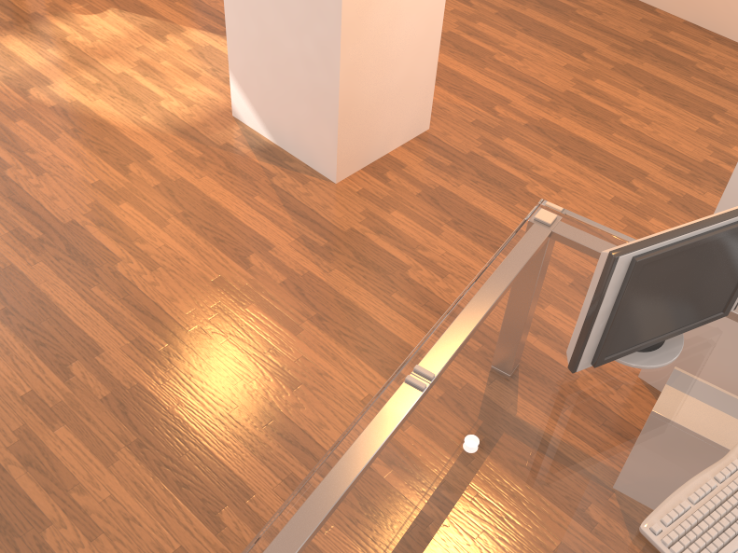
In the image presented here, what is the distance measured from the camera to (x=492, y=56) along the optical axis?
178 inches

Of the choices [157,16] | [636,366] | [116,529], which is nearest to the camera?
[636,366]

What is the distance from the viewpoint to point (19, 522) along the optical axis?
7.99ft

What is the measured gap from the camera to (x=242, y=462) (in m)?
2.62

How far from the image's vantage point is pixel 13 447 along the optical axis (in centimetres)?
262

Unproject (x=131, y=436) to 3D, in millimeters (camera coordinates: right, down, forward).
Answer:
(-768, 518, 2668)

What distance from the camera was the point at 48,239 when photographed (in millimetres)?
3305

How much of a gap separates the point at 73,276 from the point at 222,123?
1139 millimetres

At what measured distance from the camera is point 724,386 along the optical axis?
1982mm

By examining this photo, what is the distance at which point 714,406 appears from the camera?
6.35 ft

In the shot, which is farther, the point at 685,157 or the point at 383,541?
the point at 685,157

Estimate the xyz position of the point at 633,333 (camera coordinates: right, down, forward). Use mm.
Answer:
(612, 132, 1904)

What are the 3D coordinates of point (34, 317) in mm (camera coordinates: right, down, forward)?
(-1206, 149, 3008)

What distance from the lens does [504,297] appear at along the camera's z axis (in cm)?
216

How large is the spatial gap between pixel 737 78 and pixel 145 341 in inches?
136

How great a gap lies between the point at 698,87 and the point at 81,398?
11.4 ft

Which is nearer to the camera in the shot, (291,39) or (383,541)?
(383,541)

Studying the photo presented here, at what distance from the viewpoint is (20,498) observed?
2.49 metres

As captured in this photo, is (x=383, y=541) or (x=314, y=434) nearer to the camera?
(x=383, y=541)

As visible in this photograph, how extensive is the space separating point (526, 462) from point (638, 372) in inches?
16.1

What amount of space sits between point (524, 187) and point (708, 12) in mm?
2052

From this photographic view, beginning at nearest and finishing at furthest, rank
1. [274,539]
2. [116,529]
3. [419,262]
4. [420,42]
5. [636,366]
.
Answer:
1. [274,539]
2. [636,366]
3. [116,529]
4. [419,262]
5. [420,42]

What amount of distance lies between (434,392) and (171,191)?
202cm
